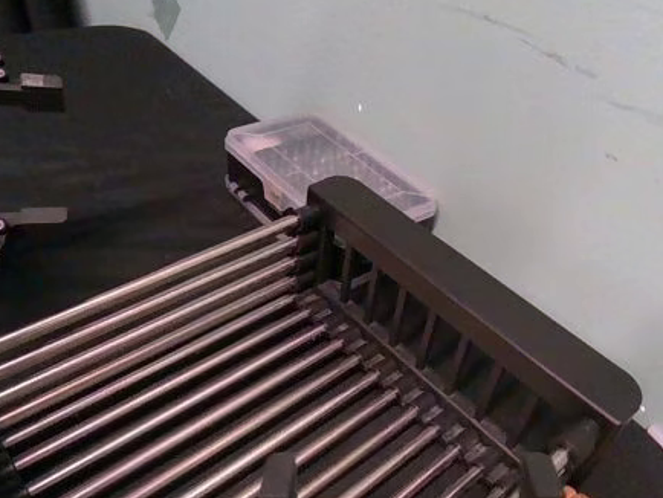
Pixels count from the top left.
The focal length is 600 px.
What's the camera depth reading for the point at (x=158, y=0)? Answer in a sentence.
From the lens, the point at (x=158, y=0) is about 727mm away.
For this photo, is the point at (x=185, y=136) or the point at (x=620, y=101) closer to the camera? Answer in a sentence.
Of the two, the point at (x=185, y=136) and the point at (x=620, y=101), the one nearest the camera is the point at (x=620, y=101).
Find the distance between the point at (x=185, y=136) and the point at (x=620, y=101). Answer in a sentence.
The actual distance between the point at (x=185, y=136) and the point at (x=620, y=101) is close to 397mm.
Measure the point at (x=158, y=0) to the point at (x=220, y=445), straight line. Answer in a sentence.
A straight line from the point at (x=158, y=0) to the point at (x=220, y=445) would be 584mm long.
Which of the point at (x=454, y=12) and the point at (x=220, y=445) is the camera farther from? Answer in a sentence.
Given the point at (x=454, y=12) and the point at (x=220, y=445), the farther one from the lens is the point at (x=454, y=12).
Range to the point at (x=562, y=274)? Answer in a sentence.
The distance from the camera to the point at (x=562, y=274) is 366mm.
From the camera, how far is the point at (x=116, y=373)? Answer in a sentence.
Relative to the camera, the point at (x=116, y=373) sits at a depth of 331mm.
